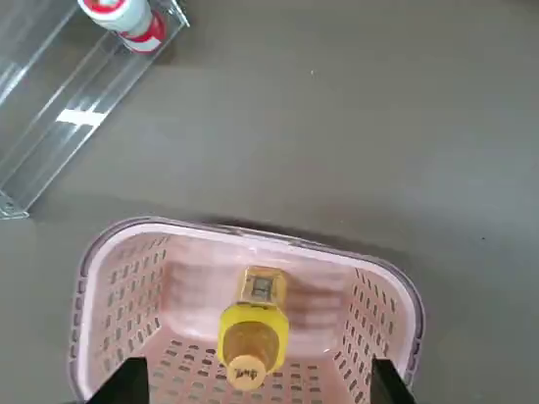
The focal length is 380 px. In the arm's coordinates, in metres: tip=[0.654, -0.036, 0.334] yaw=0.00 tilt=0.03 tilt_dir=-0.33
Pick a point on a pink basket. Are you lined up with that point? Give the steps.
Pink basket: at (114, 295)
Where the gripper would land: (271, 244)
Error right in the image ~ -0.148 m
Error up in the image ~ -0.028 m
Image right, in the arm's axes = (cos(yaw), sin(yaw)) = (cos(0.00), sin(0.00)) = (1.000, 0.000)
Image up, in the arm's axes = (-sin(yaw), cos(yaw)) = (0.000, 1.000)
Move = error right * image right + error up * image up = -0.148 * (1.000, 0.000) + (-0.028) * (0.000, 1.000) = (-0.148, -0.028) m
New position = tip + move = (0.654, -0.036) + (-0.148, -0.028) = (0.506, -0.064) m
Distance to move = sqrt((-0.148)**2 + (-0.028)**2) = 0.151 m
Lined up (within 0.02 m)? 0.151 >= 0.02, so no
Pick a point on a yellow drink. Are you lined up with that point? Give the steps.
Yellow drink: at (251, 328)
Where the gripper would land: (271, 244)
Error right in the image ~ -0.015 m
Error up in the image ~ -0.041 m
Image right, in the arm's axes = (cos(yaw), sin(yaw)) = (cos(0.00), sin(0.00)) = (1.000, 0.000)
Image up, in the arm's axes = (-sin(yaw), cos(yaw)) = (0.000, 1.000)
Move = error right * image right + error up * image up = -0.015 * (1.000, 0.000) + (-0.041) * (0.000, 1.000) = (-0.015, -0.041) m
New position = tip + move = (0.654, -0.036) + (-0.015, -0.041) = (0.639, -0.077) m
Distance to move = sqrt((-0.015)**2 + (-0.041)**2) = 0.044 m
Lined up (within 0.02 m)? 0.044 >= 0.02, so no
